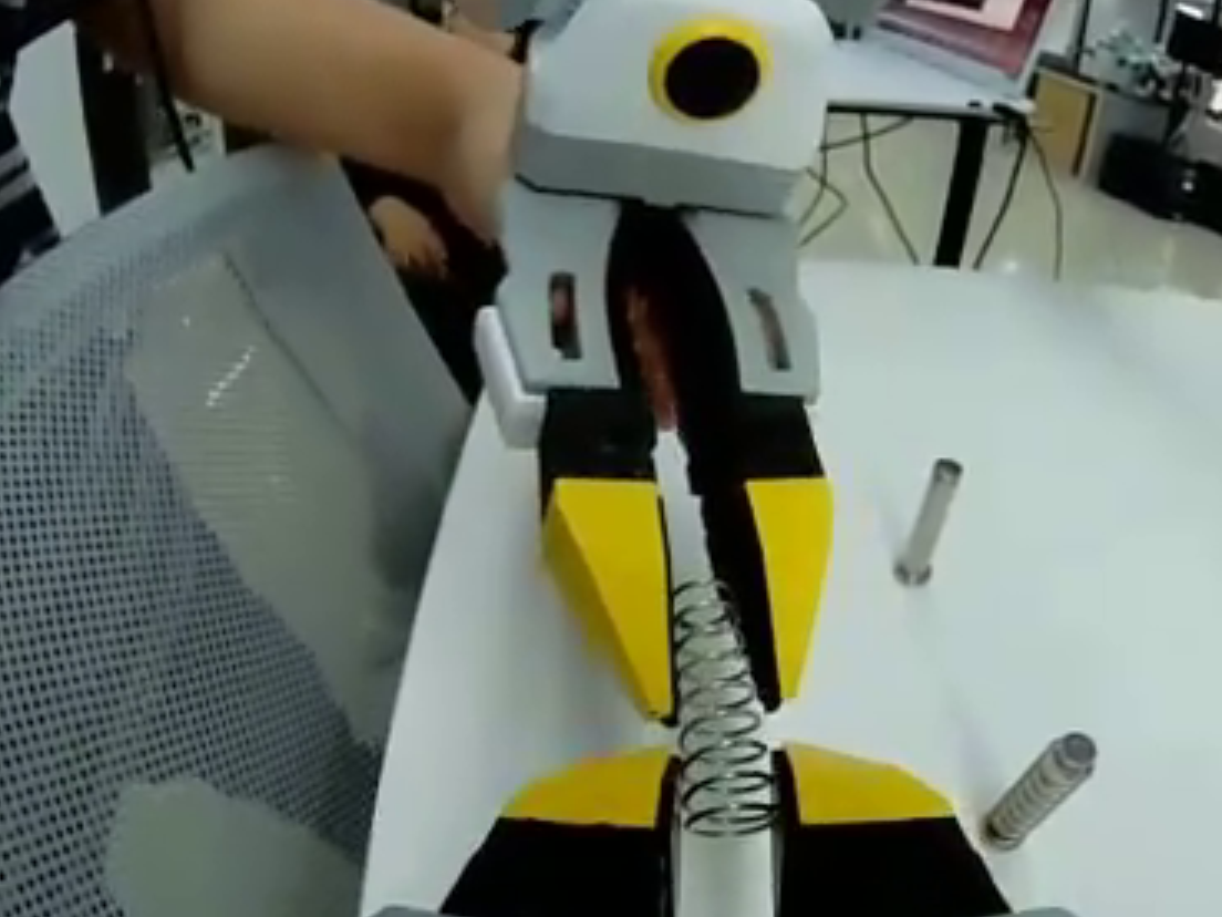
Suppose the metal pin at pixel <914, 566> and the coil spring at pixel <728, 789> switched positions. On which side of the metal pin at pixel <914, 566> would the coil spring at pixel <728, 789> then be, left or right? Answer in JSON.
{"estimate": "right"}

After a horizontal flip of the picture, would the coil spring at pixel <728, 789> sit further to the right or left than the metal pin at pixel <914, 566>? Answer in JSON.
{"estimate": "right"}

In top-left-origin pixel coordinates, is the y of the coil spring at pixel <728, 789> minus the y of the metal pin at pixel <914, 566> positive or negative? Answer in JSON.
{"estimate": "positive"}

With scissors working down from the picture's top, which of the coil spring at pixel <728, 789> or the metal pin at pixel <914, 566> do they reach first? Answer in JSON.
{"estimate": "the metal pin"}

